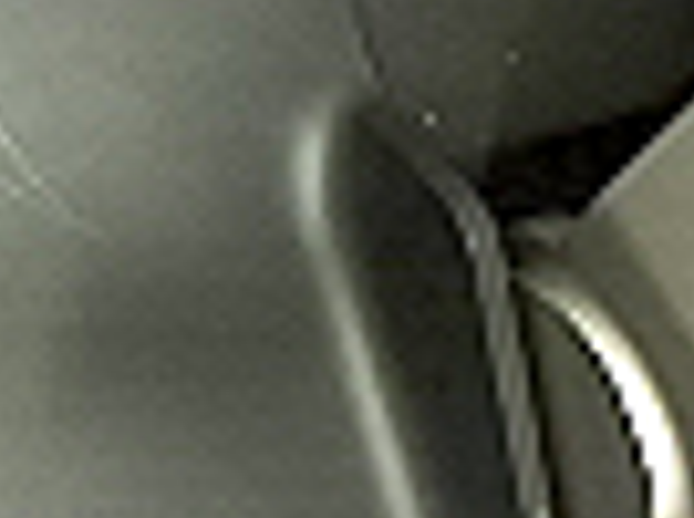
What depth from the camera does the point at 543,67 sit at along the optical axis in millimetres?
353

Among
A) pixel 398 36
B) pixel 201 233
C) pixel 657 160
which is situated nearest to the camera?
pixel 657 160

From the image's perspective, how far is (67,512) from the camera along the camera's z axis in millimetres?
260

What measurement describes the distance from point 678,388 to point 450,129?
0.136 metres

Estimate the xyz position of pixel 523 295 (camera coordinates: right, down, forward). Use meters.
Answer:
(0.052, 0.011, 0.270)

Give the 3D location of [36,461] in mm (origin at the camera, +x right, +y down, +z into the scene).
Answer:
(-85, 56, 258)

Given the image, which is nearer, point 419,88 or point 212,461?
point 212,461

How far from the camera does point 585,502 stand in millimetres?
275

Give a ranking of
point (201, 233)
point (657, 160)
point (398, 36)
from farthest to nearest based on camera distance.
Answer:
point (398, 36) → point (201, 233) → point (657, 160)

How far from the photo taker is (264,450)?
28.1cm

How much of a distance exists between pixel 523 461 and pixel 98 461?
125 millimetres

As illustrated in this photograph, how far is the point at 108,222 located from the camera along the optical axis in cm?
26.6

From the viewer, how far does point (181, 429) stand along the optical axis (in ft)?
0.894

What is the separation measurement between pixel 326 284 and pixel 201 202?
0.045 metres

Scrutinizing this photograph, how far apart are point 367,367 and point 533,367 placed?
5.1 cm

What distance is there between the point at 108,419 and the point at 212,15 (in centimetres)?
12.1

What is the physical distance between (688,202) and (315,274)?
0.373 feet

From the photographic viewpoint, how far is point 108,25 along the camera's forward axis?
265 millimetres

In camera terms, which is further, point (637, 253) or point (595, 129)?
point (595, 129)

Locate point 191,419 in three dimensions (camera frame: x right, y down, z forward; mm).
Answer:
(-45, 47, 273)

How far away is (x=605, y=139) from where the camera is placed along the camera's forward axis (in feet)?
1.183

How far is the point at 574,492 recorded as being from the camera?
0.909 ft
